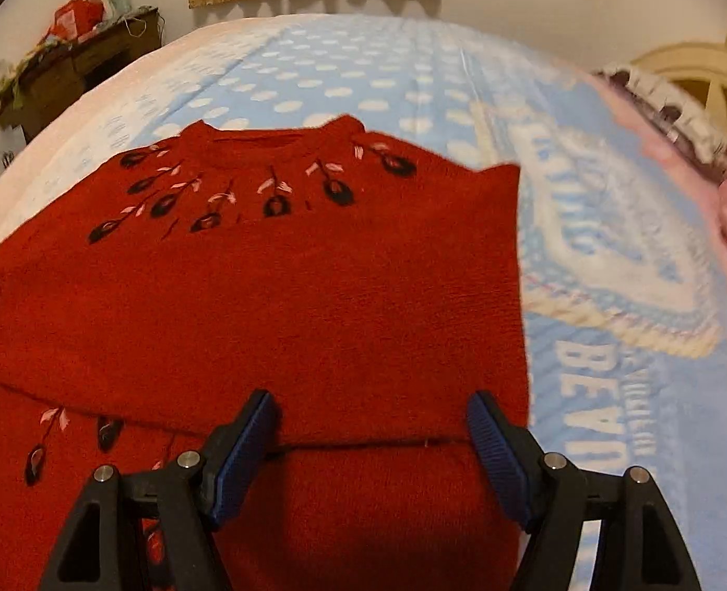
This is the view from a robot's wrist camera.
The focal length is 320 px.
- Not the pixel distance, the real one: how far is the point at (442, 52) from the point at (260, 286)?
- 565 millimetres
- Which is the more faraway one, the point at (354, 268) or the point at (454, 44)?
- the point at (454, 44)
- What distance is there between the point at (128, 178) and the point at (354, 268)?
- 226 millimetres
- From the camera, how far is the point at (514, 298)?
- 145 millimetres
- Tell me the distance from the viewpoint to the point at (347, 270).
- 150 millimetres
- The point at (128, 178) and the point at (442, 52): which of them is farther from the lens?
- the point at (442, 52)
- Looking at this photo, what's the depth of the point at (260, 286)?
- 145 millimetres
- How far is it from the point at (454, 44) over to the point at (514, 298)?
- 665 millimetres
